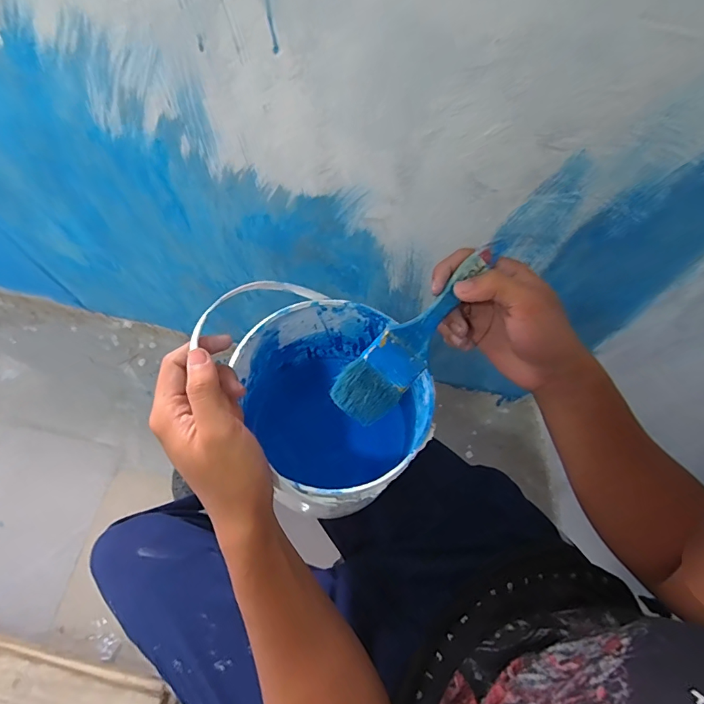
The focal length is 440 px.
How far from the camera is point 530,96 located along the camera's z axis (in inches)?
16.38

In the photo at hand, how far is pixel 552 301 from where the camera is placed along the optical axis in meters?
0.338

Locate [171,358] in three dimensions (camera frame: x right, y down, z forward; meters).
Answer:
(-0.133, 0.005, 0.324)

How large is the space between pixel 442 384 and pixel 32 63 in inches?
37.16

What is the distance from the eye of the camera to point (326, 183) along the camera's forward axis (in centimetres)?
56.9

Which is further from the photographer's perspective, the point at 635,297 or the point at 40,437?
the point at 40,437

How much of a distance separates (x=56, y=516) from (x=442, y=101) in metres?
1.160

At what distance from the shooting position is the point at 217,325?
3.418ft

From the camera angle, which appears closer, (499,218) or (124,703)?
(499,218)

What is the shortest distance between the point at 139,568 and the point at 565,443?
1.529 feet

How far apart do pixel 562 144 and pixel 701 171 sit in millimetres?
145

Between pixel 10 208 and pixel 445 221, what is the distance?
30.67 inches

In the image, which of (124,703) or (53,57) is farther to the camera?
(124,703)

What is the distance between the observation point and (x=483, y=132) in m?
0.460

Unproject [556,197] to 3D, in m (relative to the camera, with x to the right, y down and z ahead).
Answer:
(0.238, -0.180, 0.512)

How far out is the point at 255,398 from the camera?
19.29 inches

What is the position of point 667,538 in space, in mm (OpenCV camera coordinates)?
(262, 155, 364)

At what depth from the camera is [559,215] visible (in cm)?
53.5

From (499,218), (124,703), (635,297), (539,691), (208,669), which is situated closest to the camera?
(539,691)

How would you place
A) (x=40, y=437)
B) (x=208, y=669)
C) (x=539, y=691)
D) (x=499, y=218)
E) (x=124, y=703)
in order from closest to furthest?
(x=539, y=691) < (x=208, y=669) < (x=499, y=218) < (x=124, y=703) < (x=40, y=437)

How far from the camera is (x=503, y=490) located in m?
0.541

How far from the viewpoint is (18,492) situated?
102.1cm

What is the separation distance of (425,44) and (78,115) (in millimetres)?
444
